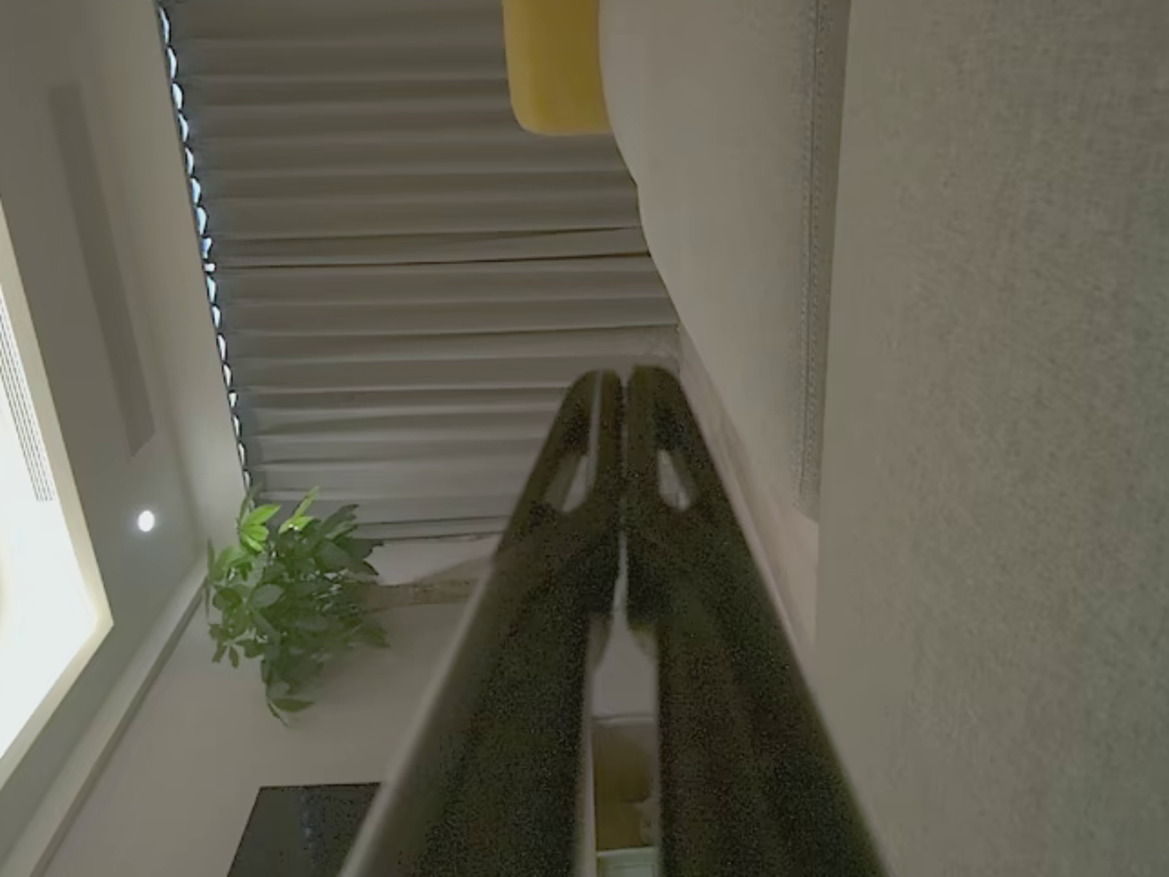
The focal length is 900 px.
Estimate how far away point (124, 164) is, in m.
3.61
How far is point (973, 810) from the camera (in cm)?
24.6
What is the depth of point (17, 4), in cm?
297.7
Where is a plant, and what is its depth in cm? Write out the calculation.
Pixel: (288, 592)
Opposite edges: (214, 618), (370, 594)
Size in pixels = √((370 − 214)² + (618 − 594)²) = 158 px
Physical size ≈ 58.1 cm
Depth = focal length × physical size ÷ size in pixels = 900 × 58.1 ÷ 158 = 330.9 cm
